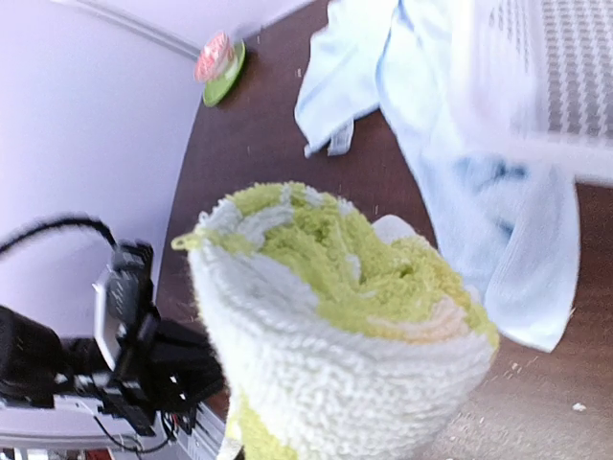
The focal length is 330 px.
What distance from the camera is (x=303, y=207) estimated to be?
0.299 feet

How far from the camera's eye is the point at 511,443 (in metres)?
0.171

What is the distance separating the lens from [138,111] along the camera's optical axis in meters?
0.654

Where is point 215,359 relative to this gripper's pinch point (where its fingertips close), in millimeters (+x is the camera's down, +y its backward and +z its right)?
(41, -123, -71)

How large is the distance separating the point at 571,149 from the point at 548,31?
0.119m

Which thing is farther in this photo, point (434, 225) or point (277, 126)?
point (277, 126)

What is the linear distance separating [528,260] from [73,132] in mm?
784

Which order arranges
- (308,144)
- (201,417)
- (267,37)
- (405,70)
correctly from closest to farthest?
(405,70)
(308,144)
(201,417)
(267,37)

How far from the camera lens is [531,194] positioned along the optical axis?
0.571ft

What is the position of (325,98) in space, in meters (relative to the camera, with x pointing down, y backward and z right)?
(-0.155, -0.368, 0.017)

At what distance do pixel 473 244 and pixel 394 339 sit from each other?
19.1 cm

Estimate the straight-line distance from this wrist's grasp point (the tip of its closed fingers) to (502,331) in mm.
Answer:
171

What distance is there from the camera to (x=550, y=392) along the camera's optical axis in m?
0.164

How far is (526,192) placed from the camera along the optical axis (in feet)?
0.569

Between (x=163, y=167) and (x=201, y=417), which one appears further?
(x=163, y=167)

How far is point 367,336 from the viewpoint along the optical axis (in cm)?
6.4

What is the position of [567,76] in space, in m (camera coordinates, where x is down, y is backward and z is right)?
(-0.121, -0.182, 0.204)

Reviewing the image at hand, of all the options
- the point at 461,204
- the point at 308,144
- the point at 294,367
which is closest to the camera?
the point at 294,367

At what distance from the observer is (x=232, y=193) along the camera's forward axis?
1.594 ft

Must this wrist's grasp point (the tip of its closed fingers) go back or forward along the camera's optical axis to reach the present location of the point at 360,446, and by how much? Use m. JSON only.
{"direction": "back", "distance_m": 0.037}

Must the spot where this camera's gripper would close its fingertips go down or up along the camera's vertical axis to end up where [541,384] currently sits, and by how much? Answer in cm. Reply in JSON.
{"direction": "down", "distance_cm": 5.6}

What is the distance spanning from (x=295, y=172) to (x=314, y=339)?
0.343 meters

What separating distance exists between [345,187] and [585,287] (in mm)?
242

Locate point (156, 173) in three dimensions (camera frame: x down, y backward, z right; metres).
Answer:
(-0.127, -0.697, -0.363)

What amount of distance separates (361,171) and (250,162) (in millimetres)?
207

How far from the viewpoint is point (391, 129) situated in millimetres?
306

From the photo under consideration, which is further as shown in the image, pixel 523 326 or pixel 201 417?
pixel 201 417
